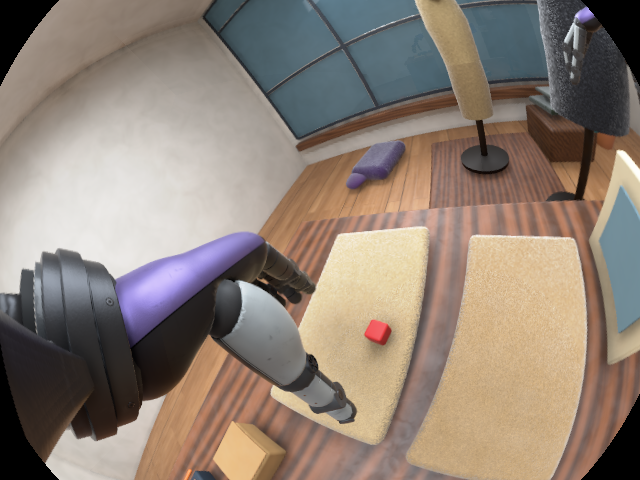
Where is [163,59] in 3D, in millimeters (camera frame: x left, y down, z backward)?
(2146, -2475, -1596)

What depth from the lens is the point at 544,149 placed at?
3.497 feet

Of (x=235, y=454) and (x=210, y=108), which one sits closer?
(x=235, y=454)

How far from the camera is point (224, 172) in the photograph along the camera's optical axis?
2.563 metres

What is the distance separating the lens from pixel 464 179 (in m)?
1.360

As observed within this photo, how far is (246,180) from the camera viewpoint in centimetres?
283.6

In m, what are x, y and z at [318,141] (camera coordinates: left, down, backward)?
(0.024, -1.550, -3.122)

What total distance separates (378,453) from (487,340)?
0.833ft

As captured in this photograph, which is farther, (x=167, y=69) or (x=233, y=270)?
(x=167, y=69)

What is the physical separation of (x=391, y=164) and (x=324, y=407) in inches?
91.37

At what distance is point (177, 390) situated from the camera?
1.645 meters

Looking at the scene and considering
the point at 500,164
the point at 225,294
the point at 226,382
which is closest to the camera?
the point at 225,294

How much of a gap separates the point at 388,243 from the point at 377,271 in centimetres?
7.6

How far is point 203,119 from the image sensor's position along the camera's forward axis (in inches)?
88.72

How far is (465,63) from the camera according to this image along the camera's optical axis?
30.28 inches

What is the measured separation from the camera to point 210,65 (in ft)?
7.144

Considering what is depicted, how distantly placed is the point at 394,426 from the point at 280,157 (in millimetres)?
3593

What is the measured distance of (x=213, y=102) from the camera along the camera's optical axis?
91.77 inches

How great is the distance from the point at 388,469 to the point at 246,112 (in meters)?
3.708

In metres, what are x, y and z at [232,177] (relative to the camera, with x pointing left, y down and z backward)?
(1.191, -0.851, -2.661)

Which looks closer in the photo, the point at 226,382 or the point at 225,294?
the point at 225,294

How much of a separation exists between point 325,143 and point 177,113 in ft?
7.590

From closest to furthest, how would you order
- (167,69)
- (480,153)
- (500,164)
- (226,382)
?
1. (226,382)
2. (500,164)
3. (480,153)
4. (167,69)
